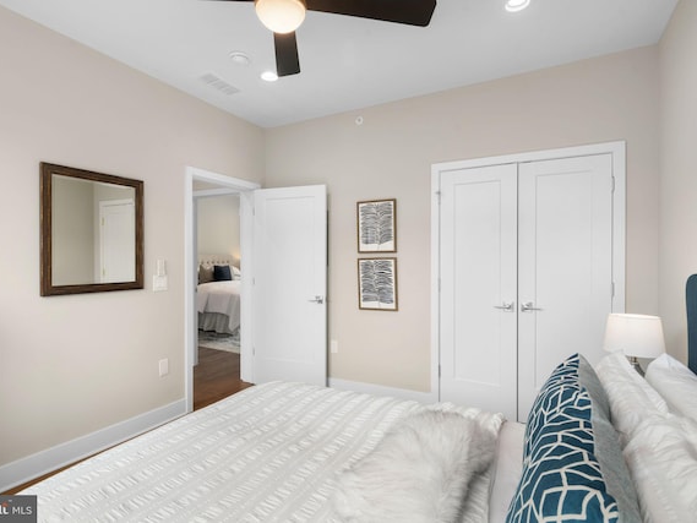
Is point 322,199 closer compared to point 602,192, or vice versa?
point 602,192

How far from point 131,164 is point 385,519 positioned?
9.59 feet

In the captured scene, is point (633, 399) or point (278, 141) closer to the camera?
point (633, 399)

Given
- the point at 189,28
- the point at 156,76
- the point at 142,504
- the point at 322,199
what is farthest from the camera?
the point at 322,199

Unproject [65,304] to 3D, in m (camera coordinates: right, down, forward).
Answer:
(-1.86, 0.28, 2.47)

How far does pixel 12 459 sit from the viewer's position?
7.29ft

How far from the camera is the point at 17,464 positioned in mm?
2237

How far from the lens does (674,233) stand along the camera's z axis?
2.28 m

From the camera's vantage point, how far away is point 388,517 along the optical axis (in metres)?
0.96

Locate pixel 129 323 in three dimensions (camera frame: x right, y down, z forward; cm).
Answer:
(-167, 47, 287)

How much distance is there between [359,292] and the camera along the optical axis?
12.0 ft

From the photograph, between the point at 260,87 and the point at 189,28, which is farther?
the point at 260,87

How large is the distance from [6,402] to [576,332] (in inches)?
148

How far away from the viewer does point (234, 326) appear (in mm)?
6279

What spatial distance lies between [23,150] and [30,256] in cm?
64

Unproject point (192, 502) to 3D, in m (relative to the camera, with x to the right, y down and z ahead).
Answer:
(-0.46, 0.72, 1.13)

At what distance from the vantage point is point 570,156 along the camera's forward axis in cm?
285

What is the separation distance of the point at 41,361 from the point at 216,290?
408cm

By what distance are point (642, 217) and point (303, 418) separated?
8.68 feet

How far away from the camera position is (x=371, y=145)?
3.61 metres

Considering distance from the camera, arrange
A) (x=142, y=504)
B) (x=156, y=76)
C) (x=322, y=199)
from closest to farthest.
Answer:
(x=142, y=504) < (x=156, y=76) < (x=322, y=199)

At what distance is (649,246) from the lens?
265 cm

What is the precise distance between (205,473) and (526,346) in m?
2.55
